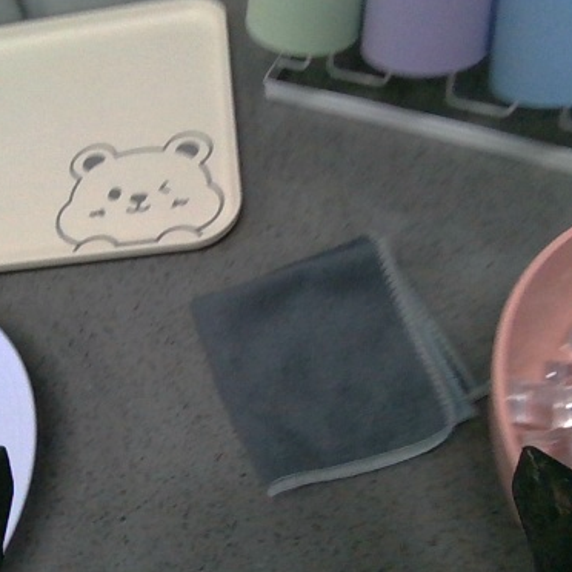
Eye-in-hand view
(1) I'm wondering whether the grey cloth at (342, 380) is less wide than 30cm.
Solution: yes
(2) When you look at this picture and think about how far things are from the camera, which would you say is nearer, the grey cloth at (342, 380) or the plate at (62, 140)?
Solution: grey cloth
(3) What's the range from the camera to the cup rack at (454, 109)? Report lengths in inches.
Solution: 16.4
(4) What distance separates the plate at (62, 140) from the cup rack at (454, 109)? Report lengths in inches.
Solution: 11.2
